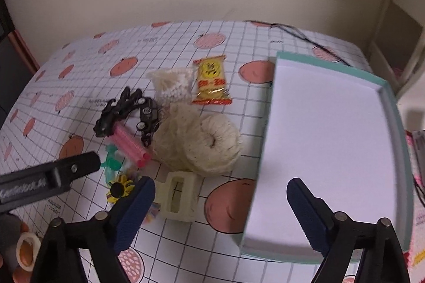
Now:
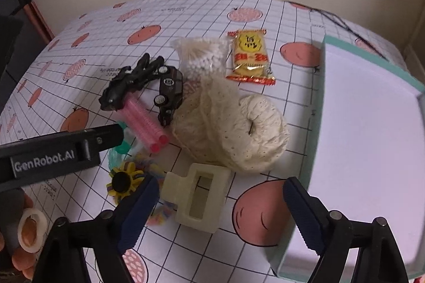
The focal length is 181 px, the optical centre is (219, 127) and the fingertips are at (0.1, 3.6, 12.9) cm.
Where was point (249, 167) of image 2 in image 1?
[210, 171]
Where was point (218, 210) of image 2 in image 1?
[189, 206]
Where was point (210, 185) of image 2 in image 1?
[182, 187]
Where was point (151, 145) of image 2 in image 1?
[137, 162]
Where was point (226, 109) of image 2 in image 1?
[188, 129]
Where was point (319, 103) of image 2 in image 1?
[268, 114]
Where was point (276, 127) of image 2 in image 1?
[233, 138]
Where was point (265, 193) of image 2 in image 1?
[229, 191]
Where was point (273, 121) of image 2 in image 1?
[229, 134]
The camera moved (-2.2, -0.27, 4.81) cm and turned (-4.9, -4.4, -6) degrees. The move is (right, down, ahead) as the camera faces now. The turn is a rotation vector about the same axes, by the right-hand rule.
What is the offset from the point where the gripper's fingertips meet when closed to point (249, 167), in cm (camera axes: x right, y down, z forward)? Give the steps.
Match in image 1: (210, 171)
Lens distortion: small
Without the rotation = (210, 171) rotated by (4.9, 4.4, 6) degrees = (220, 154)
Disparity in x = 220 − 249 = -29 px
Pixels from centre = 220 − 219 = 1 px
Depth = (focal length × move right − pixels from centre × move ahead) ÷ disparity = (181 × (-2.2) − 1 × 4.81) ÷ (-29) = (-398.2 − 4.81) ÷ (-29) = -403.01 ÷ (-29) = 13.9 cm
Right of the camera ≈ 2.4 cm
Down from the camera ≈ 3.2 cm
Offset = (right, down, depth) − fingertips = (2.4, 3.2, 13.9) − (0.1, 3.6, 12.9) = (2.3, -0.4, 1.0) cm
Between the fingers? maybe
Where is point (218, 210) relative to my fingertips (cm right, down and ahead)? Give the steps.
Match in image 1: (189, 206)
Lens distortion: small
Without the rotation = (189, 206) rotated by (4.9, 4.4, 6) degrees = (197, 185)
Disparity in y = 185 − 210 = -25 px
Pixels from centre = 185 − 127 = 58 px
Depth = (focal length × move down − pixels from centre × move ahead) ÷ disparity = (181 × (-0.27) − 58 × 4.81) ÷ (-25) = (-48.87 − 278.98) ÷ (-25) = -327.85 ÷ (-25) = 13.1 cm
Right of the camera ≈ -0.1 cm
Down from the camera ≈ 6.5 cm
Offset = (right, down, depth) − fingertips = (-0.1, 6.5, 13.1) − (0.1, 3.6, 12.9) = (-0.2, 2.9, 0.2) cm
Between the fingers? no
